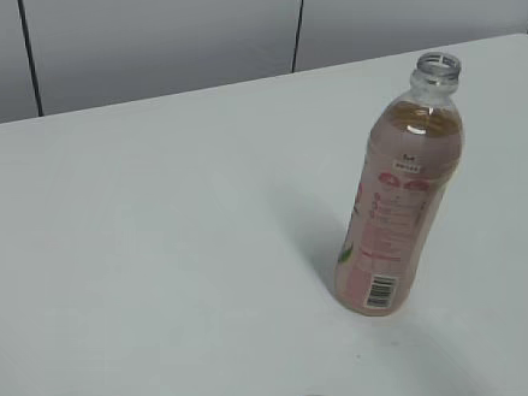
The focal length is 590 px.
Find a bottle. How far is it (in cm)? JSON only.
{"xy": [416, 137], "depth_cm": 37.6}
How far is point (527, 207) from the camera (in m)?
0.589
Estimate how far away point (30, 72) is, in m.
0.732
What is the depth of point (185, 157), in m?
0.641
